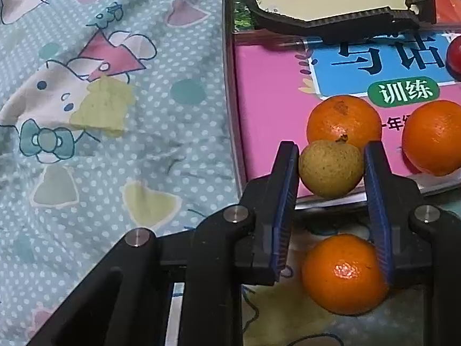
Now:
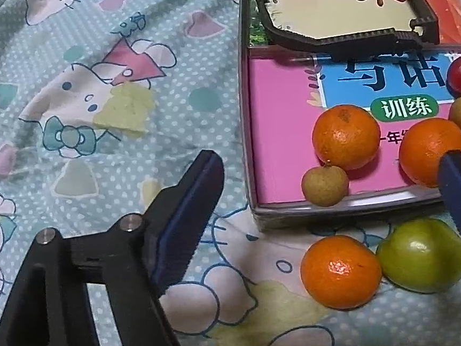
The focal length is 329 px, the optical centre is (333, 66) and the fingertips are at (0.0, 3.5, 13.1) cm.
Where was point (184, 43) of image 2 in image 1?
[163, 32]
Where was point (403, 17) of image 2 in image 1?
out of view
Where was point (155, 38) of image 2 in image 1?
[133, 29]
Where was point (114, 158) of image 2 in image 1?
[94, 161]
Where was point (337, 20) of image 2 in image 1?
[327, 0]
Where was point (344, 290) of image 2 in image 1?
[351, 294]
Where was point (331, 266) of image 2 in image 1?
[337, 269]
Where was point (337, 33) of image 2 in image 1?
[328, 14]
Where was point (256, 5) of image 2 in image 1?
out of view
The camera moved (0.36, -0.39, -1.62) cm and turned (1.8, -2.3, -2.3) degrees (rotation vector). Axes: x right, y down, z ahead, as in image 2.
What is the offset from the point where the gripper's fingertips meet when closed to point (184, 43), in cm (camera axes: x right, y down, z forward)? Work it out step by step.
Match in image 1: (163, 32)
Lens distortion: too large to triangulate
Depth ~ 22.0 cm
Right of the camera ~ -10.8 cm
Down from the camera ~ -1.7 cm
Offset = (right, down, depth) - fingertips = (-10.8, -1.7, 22.0) - (0.0, 3.5, 13.1) = (-10.8, -5.2, 8.9) cm
If I closed now, would that point be between the fingertips? no
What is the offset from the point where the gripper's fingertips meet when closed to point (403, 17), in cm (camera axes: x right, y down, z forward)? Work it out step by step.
Match in image 1: out of view, so can't triangulate
Depth ~ 27.2 cm
Right of the camera = (x - centre x) * depth / focal length = (403 - 333) * 27.2 / 329 = 5.8 cm
Down from the camera = (y - centre y) * depth / focal length = (17 - 66) * 27.2 / 329 = -4.1 cm
Offset = (right, down, depth) - fingertips = (5.8, -4.1, 27.2) - (0.0, 3.5, 13.1) = (5.8, -7.6, 14.1) cm
If I closed now, would that point be between the fingertips? no
